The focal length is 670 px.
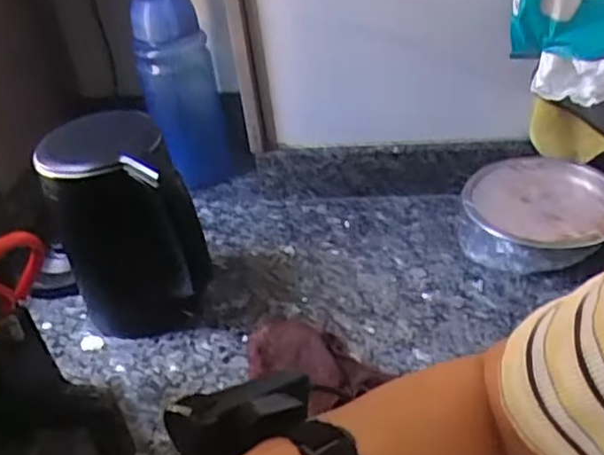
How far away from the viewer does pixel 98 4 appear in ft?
3.267

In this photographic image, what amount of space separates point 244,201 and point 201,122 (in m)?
0.133

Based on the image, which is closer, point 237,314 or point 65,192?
point 65,192

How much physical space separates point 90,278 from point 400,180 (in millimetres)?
427

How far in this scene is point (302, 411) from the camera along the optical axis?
35.1 centimetres

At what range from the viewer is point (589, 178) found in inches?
32.89

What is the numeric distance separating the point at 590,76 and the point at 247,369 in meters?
0.472

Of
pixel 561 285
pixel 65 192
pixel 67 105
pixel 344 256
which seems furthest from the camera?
pixel 67 105

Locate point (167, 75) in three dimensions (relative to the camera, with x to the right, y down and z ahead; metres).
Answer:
(-0.180, -0.204, 0.913)

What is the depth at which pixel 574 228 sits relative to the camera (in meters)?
0.752

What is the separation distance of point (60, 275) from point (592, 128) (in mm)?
690

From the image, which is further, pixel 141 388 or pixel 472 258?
pixel 472 258

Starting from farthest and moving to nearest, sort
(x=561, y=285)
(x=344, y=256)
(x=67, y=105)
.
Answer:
1. (x=67, y=105)
2. (x=344, y=256)
3. (x=561, y=285)

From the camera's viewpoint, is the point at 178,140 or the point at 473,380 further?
the point at 178,140

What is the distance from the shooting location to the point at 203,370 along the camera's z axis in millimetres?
737

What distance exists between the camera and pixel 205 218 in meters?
0.966

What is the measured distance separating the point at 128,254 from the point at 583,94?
510 mm

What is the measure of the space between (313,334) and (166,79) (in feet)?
1.388

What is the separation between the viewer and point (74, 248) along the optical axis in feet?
2.411

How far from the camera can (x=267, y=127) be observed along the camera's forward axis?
912mm

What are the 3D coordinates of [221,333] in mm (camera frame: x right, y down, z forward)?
(-91, 121, 774)

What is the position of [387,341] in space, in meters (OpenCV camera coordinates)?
(0.095, 0.126, 0.741)

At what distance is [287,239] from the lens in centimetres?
90.4
